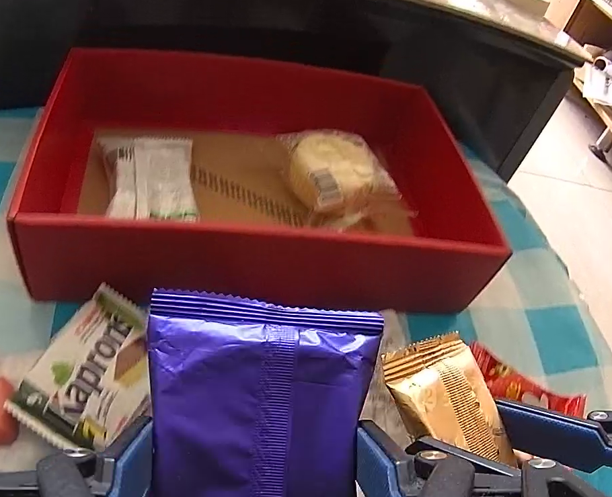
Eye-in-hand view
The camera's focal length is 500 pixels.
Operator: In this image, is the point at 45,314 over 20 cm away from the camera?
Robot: Yes.
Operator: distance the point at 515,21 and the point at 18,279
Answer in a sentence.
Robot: My estimate is 46.3 cm.
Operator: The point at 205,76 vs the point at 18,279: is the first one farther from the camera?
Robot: Yes.
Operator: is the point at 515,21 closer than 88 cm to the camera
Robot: Yes.
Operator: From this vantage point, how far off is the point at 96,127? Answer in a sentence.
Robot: Its depth is about 37.0 cm.
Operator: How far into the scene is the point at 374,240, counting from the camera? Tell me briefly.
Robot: 26.4 cm.
